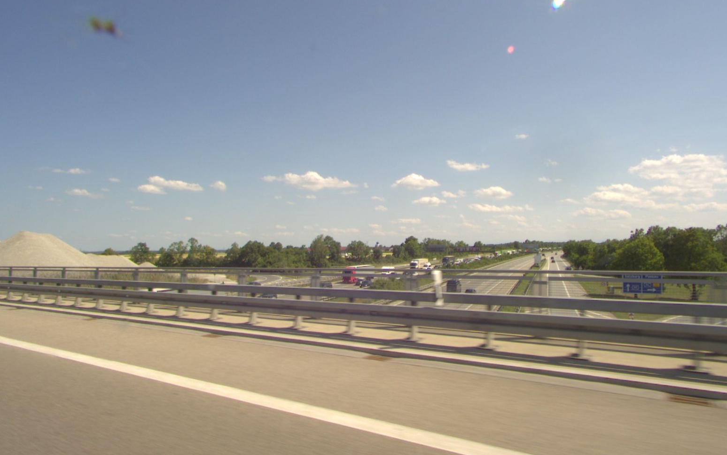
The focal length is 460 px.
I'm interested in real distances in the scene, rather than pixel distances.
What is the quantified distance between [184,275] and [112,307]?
8.64 feet

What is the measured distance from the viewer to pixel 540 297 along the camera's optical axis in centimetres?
778

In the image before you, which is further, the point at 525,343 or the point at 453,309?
the point at 453,309

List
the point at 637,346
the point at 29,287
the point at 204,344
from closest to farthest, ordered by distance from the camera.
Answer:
the point at 637,346 < the point at 204,344 < the point at 29,287

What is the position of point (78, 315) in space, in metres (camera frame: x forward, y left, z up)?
(12.48, 7.89, -2.35)

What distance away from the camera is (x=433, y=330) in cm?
864

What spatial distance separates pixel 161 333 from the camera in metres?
9.52

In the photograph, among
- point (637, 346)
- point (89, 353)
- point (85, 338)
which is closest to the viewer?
point (637, 346)

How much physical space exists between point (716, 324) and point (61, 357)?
9710mm

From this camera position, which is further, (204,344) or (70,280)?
(70,280)

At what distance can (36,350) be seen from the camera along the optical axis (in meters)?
7.56

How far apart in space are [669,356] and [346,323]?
570cm

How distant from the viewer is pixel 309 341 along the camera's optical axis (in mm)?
8162

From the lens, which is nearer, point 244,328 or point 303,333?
point 303,333

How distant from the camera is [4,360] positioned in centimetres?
686

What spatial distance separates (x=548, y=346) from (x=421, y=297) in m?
2.11

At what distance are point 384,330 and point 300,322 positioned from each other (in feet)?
5.79

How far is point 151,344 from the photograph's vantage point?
27.2ft

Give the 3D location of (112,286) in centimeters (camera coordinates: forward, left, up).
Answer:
(1531, 850, -191)

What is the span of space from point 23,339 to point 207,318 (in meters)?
3.55

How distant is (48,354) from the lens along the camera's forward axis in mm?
7299

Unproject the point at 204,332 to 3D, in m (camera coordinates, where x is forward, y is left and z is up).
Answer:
(9.66, 3.40, -2.15)

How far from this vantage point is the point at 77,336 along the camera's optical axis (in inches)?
357
